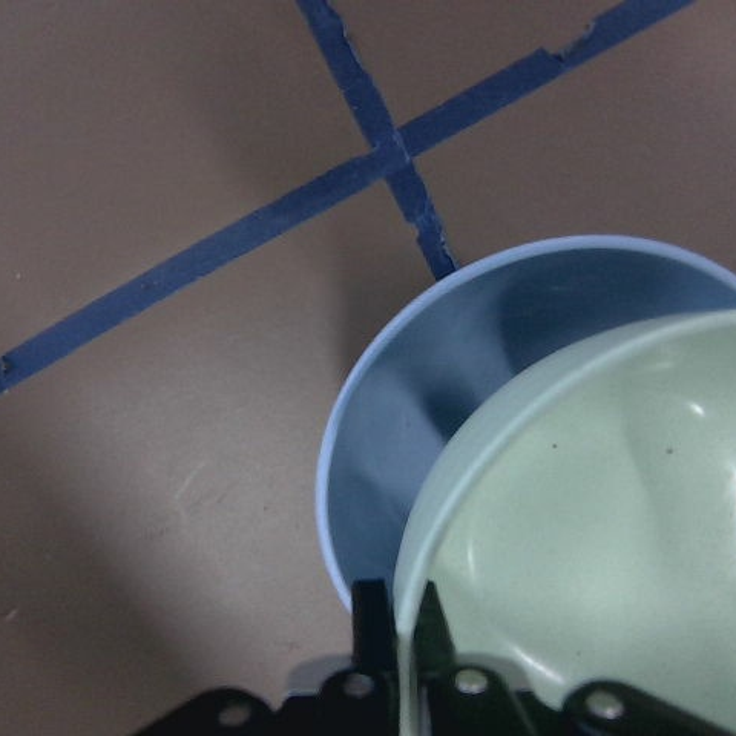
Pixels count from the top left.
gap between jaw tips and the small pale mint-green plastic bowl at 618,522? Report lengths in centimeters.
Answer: 7.3 cm in a straight line.
